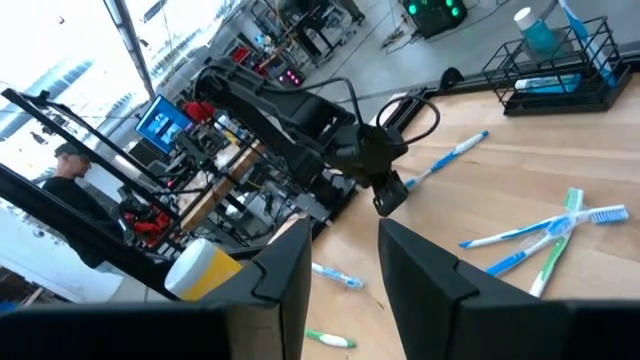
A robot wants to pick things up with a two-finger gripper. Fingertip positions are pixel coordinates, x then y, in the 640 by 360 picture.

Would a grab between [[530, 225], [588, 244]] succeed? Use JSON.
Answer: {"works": true}

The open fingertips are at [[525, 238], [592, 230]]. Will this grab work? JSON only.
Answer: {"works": false, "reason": "slips"}

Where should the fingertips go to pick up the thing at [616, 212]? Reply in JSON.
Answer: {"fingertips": [[549, 217], [589, 230]]}

